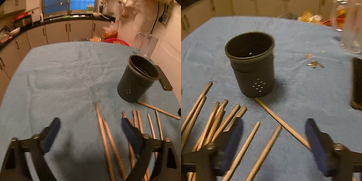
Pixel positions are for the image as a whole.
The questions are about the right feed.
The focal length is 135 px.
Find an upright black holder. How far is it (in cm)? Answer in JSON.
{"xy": [252, 65], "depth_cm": 19.6}
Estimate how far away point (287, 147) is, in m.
0.193
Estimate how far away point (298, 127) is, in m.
0.213
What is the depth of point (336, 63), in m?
0.308
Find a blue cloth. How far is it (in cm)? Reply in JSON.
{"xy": [314, 88], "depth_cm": 26.4}
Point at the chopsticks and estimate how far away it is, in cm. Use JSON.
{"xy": [218, 123], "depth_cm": 22.2}
